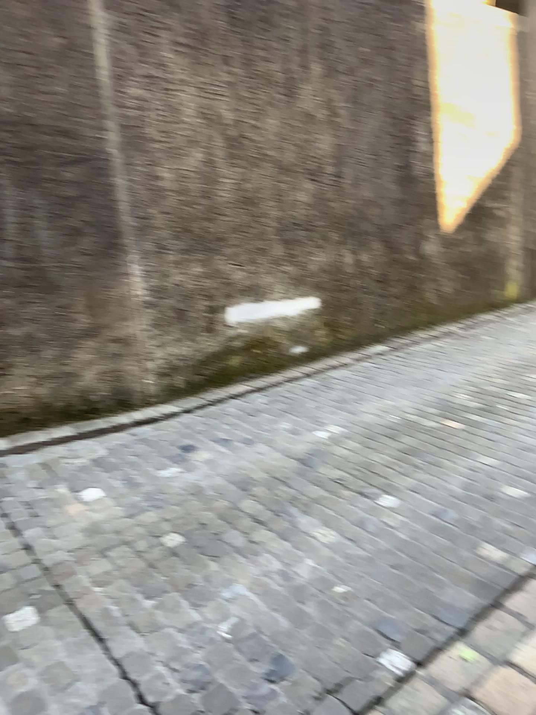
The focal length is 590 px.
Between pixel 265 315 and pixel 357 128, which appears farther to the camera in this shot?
pixel 357 128

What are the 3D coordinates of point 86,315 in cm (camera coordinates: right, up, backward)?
(-102, 22, -331)

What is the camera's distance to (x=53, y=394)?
129 inches

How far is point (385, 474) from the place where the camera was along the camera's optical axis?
2.88 m

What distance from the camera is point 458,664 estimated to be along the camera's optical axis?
1.74 metres

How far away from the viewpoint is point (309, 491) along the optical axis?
2.71m

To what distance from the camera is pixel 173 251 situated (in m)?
3.61

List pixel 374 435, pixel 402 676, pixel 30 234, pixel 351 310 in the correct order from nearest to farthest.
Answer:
pixel 402 676, pixel 30 234, pixel 374 435, pixel 351 310

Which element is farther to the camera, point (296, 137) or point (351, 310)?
point (351, 310)

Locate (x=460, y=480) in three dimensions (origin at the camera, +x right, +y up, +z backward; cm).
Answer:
(91, -60, -283)

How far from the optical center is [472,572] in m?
2.17

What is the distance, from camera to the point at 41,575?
2.12 m

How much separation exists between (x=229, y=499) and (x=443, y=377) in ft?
7.61

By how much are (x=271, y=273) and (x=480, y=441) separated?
71.8 inches

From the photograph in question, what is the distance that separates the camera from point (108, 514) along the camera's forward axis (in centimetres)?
249

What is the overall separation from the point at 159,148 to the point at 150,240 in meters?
0.53

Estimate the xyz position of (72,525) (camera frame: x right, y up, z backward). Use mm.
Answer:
(-794, -685, -2402)

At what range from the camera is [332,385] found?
420cm

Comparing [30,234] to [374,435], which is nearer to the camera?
[30,234]

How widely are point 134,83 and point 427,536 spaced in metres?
2.78

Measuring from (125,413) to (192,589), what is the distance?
164cm

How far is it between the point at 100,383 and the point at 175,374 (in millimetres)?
499

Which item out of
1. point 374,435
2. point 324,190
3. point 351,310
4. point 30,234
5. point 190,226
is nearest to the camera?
point 30,234
